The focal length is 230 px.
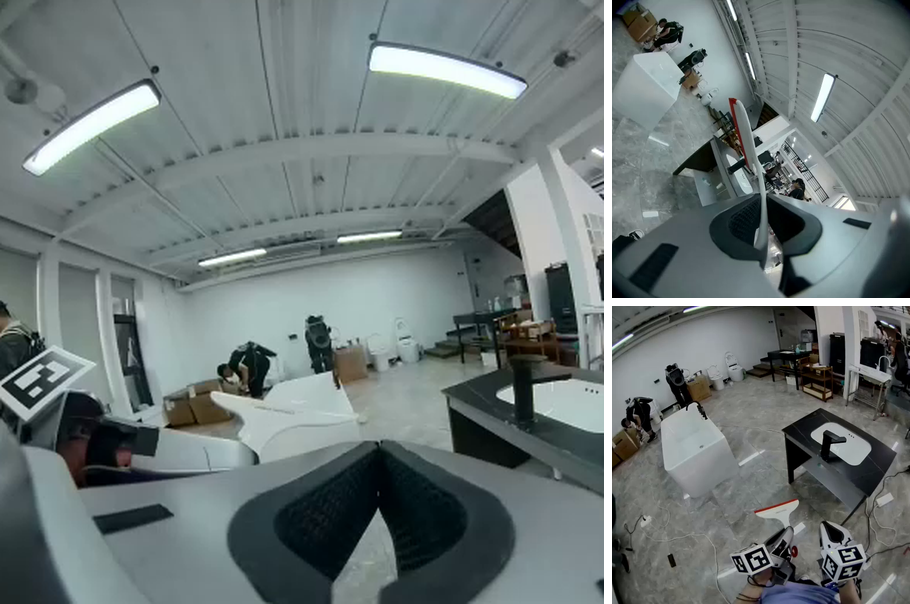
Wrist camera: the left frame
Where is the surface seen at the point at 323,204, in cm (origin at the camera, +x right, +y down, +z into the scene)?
(25.9, -147.8, 348.5)

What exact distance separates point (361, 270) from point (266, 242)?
2.101 m

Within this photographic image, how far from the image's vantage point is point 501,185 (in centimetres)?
239.0

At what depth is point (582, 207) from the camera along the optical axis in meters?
1.774

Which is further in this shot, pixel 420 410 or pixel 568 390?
pixel 420 410

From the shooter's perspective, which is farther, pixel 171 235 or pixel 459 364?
pixel 171 235

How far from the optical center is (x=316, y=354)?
12.892 feet

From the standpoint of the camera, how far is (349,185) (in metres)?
3.029

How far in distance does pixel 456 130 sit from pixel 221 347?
219.91 inches

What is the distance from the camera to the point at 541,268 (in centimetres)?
210.4

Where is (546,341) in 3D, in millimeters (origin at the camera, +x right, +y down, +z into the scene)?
(2683, 387, 1653)

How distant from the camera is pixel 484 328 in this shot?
11.407 feet

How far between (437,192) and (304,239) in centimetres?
252.2

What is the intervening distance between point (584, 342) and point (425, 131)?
9.017ft

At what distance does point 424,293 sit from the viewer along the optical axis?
487.3cm

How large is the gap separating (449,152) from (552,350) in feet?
8.509

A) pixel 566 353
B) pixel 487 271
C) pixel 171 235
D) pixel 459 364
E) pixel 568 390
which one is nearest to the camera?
pixel 568 390

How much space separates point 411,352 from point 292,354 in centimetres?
261.7

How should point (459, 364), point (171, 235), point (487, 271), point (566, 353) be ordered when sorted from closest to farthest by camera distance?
point (566, 353)
point (459, 364)
point (171, 235)
point (487, 271)

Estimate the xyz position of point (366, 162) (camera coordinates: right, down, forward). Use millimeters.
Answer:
(657, -1672, 2534)

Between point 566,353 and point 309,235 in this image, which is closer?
point 566,353

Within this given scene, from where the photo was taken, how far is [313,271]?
17.237 ft

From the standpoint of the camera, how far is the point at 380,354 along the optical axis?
14.585 feet
